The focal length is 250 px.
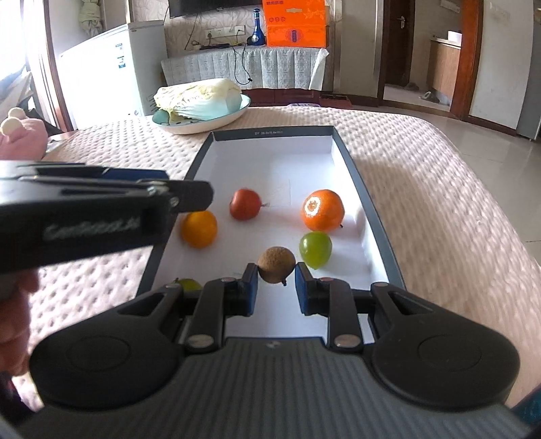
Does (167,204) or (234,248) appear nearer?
(167,204)

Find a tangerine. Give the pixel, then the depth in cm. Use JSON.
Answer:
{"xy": [322, 209], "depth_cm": 21.2}

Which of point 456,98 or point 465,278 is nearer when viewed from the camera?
point 465,278

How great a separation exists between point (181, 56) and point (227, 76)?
424 millimetres

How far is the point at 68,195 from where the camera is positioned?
0.062 meters

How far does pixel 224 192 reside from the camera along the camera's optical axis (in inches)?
11.39

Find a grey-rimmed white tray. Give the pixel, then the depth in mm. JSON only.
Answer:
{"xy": [351, 168], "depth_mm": 255}

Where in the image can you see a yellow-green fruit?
(189,284)

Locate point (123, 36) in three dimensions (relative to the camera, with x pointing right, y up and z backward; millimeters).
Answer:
(-1049, 1196, -1205)

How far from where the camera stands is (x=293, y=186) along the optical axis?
293 millimetres

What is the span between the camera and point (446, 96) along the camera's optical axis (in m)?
2.256

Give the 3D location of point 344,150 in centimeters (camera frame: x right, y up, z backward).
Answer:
(8.3, 6.8, -28.2)

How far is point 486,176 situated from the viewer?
3.977 ft

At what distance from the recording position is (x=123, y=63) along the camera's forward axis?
1.349m

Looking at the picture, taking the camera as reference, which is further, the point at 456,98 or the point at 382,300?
the point at 456,98

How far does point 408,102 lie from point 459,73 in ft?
2.287

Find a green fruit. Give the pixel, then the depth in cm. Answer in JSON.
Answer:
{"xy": [315, 249], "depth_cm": 19.1}

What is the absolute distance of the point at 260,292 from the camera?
7.45 inches

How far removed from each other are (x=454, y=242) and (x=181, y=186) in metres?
0.259

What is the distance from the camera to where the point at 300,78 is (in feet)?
5.166

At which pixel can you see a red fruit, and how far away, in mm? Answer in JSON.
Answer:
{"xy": [244, 204], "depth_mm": 232}

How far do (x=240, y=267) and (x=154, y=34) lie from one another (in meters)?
2.162

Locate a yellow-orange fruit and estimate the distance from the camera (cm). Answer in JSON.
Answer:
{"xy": [198, 229], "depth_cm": 21.3}
